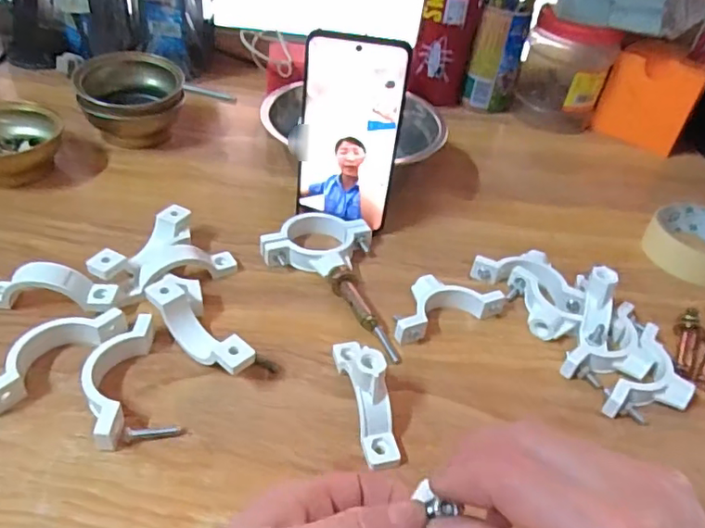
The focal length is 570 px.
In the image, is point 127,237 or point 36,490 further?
point 127,237

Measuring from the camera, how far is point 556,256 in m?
0.495

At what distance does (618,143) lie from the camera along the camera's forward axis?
69.9 cm

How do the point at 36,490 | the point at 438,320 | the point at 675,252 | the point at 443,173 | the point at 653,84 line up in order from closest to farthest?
1. the point at 36,490
2. the point at 438,320
3. the point at 675,252
4. the point at 443,173
5. the point at 653,84

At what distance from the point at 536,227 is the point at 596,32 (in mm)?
295

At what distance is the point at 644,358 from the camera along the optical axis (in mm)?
392

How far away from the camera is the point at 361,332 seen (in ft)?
1.309

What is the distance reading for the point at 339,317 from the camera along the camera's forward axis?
16.18 inches

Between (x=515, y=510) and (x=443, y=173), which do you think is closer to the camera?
(x=515, y=510)

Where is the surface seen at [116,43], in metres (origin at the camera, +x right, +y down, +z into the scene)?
(-0.273, -0.256, 0.661)

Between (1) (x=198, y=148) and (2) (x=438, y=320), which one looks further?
(1) (x=198, y=148)

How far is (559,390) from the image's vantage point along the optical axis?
38.0cm

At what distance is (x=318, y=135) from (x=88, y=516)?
0.973ft

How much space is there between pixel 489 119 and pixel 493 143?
32 millimetres

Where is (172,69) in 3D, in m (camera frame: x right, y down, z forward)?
(-0.181, -0.195, 0.573)

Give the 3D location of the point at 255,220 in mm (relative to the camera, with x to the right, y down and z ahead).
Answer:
(-85, -39, 501)

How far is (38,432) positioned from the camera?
0.319m

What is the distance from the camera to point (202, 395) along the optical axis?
1.142 feet

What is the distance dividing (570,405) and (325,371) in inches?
6.33

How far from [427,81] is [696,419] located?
46.7 centimetres

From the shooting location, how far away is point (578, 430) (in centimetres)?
35.6

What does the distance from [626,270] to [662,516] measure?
355 mm

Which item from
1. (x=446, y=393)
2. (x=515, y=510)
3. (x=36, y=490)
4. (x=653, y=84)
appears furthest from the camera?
(x=653, y=84)
